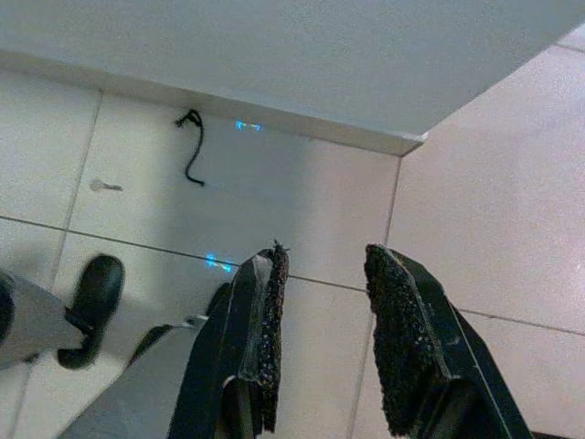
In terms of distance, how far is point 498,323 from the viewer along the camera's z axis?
0.688 meters

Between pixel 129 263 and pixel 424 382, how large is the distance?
66.9 centimetres

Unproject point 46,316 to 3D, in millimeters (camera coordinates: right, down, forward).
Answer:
(-323, 131, 476)

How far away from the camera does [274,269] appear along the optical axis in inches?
3.79

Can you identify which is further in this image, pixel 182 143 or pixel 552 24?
pixel 182 143

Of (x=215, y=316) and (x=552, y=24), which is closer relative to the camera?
(x=215, y=316)

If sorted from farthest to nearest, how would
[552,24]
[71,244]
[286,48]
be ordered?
1. [71,244]
2. [286,48]
3. [552,24]

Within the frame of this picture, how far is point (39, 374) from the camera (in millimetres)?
630

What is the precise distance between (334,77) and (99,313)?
1.794ft

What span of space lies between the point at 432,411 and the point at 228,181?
2.099 ft

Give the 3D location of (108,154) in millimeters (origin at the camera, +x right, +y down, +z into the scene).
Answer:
(-342, -113, 673)

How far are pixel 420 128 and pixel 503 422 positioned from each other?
584 mm

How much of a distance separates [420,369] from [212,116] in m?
0.684

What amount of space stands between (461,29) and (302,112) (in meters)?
0.298

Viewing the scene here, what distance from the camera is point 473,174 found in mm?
721

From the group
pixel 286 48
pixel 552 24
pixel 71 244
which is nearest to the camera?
pixel 552 24

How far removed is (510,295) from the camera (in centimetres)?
69.6

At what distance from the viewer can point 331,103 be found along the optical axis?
1.858 ft

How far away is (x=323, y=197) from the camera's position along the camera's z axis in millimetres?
697

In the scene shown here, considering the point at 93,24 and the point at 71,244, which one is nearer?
the point at 93,24

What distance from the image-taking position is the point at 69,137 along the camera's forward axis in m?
0.671

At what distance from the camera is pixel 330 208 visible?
695 millimetres

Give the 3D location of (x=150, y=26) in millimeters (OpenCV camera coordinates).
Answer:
(-180, -236, 457)
